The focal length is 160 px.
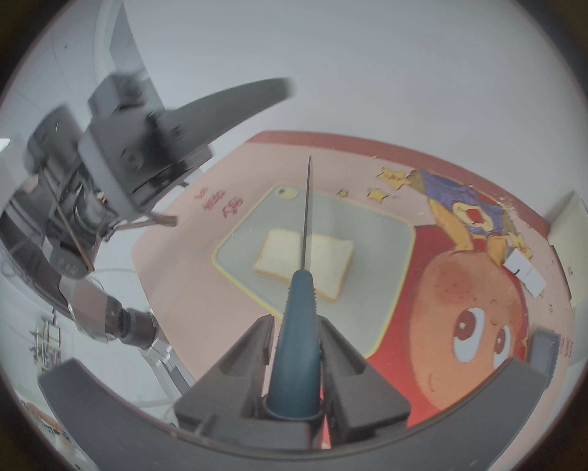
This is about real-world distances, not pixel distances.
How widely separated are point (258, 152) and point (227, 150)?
0.482 meters

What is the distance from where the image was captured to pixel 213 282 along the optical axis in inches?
8.48

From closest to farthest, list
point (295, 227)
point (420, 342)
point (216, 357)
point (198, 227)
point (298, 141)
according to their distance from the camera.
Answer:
point (420, 342)
point (216, 357)
point (295, 227)
point (198, 227)
point (298, 141)

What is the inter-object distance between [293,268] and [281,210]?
108mm

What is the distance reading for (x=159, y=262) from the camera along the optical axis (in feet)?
0.859

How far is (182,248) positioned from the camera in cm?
26.8

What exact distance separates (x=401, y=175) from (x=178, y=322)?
0.465 meters

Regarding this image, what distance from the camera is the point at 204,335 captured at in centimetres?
17.3

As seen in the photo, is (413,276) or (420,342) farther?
(413,276)

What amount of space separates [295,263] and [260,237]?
0.240 feet

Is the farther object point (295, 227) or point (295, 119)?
point (295, 119)

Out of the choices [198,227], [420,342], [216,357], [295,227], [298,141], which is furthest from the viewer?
[298,141]

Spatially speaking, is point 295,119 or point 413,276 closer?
point 413,276

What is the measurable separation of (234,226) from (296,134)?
1.211 feet

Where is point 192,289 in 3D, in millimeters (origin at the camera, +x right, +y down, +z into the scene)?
(-158, 84, 215)

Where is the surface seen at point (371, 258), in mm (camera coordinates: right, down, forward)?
(98, 28, 189)

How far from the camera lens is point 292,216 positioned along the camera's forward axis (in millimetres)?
253

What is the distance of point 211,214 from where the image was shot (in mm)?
304

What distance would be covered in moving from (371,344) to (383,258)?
10.3 centimetres

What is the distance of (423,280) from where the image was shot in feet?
0.526

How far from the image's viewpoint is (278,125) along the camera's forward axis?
0.488 metres

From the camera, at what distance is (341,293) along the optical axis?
0.173 meters

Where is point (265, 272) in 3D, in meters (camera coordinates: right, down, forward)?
(-0.037, 0.047, 0.205)
